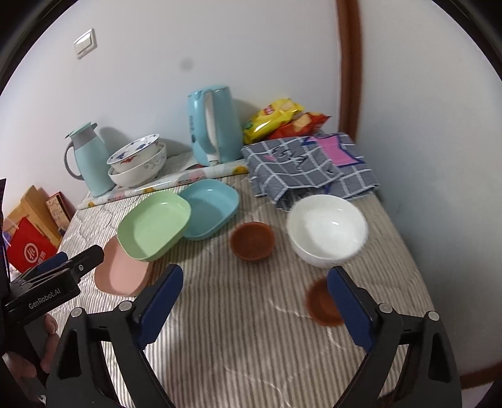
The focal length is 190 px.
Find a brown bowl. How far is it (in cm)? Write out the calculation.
Pixel: (251, 241)
Opposite edges: (230, 241), (274, 241)
Apparent size = 274 − 230 = 44 px
Real size ≈ 6.9 cm
Depth = focal length × real size ÷ apparent size = 190 × 6.9 ÷ 44 = 29.8 cm
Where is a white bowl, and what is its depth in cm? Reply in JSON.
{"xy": [326, 228], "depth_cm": 30.5}
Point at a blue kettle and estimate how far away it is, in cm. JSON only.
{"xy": [215, 126], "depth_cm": 41.5}
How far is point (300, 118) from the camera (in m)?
0.42
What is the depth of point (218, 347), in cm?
21.3
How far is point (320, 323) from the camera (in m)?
0.21
